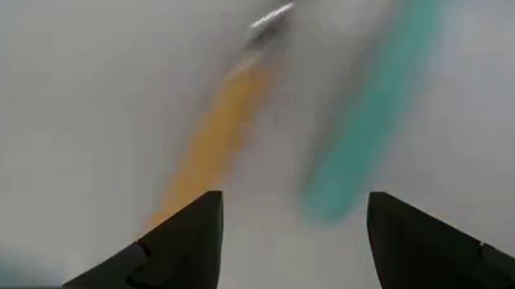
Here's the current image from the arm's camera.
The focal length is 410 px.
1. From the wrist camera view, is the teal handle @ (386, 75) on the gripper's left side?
No.
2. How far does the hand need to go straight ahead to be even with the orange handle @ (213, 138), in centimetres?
Still 5.8 cm.
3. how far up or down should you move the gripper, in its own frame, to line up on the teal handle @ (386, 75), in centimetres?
Move the gripper 2.5 cm up.
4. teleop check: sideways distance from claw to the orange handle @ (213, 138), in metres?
About 0.028 m left, I think.
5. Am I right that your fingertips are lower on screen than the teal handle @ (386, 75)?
Yes.
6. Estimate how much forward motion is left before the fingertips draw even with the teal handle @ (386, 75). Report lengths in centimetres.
Looks like 5.7 cm.
